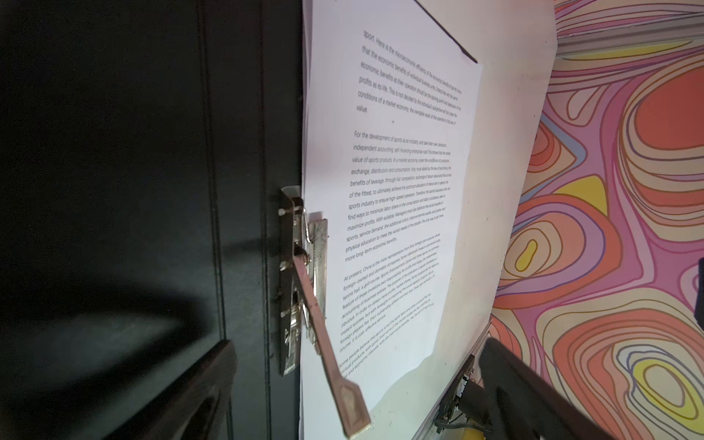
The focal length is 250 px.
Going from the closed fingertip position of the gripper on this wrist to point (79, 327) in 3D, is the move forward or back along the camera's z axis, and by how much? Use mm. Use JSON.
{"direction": "back", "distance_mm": 23}

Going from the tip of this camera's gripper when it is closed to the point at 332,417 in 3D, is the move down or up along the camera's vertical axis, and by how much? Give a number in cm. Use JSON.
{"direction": "down", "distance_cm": 8.8}

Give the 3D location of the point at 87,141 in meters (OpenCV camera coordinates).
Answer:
(-0.070, -0.018, 0.065)

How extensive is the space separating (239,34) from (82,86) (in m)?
0.047

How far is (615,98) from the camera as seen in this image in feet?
1.916

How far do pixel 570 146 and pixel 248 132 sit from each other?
2.716 feet

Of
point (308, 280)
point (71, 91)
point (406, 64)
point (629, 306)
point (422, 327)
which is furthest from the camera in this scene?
point (629, 306)

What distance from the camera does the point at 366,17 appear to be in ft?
0.410

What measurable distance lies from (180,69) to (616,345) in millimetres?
929

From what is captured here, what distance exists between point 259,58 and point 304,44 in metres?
0.022

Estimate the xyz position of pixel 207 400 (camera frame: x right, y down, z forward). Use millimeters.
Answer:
(-48, 57, 81)

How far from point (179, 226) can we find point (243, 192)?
0.024 meters

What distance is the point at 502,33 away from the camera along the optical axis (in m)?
0.287

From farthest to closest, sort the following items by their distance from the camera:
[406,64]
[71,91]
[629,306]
[629,306]
[406,64]
[71,91]

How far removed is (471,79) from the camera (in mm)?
241

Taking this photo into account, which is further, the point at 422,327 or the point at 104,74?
the point at 422,327

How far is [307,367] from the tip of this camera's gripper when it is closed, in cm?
7.1

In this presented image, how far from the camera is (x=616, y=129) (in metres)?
0.585

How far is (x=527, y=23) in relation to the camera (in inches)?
13.89

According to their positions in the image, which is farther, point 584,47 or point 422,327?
point 584,47

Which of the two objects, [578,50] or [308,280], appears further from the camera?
[578,50]

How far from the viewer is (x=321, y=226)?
0.127 meters

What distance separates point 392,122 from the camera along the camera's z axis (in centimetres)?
16.1

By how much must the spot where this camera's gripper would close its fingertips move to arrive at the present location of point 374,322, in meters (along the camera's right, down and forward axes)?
(0.018, 0.030, 0.105)

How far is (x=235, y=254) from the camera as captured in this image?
0.101 m

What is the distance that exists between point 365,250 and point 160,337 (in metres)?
0.112

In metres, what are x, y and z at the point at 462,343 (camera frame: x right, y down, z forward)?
(0.221, 0.242, 0.502)
